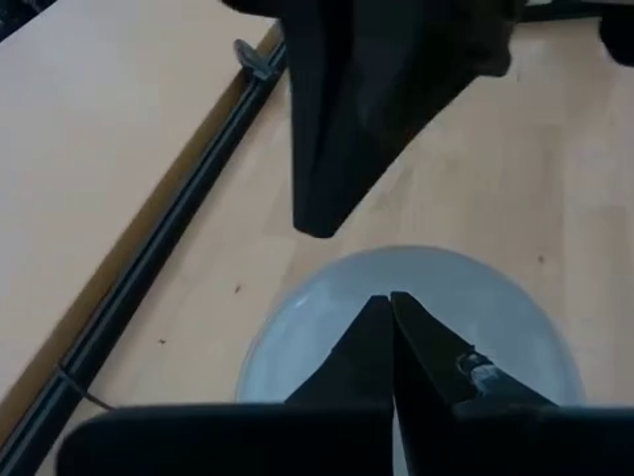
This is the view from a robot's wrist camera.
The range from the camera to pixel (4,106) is 58.0 cm.
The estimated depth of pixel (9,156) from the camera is 50.5 cm.
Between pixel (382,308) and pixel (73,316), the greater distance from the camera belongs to pixel (73,316).
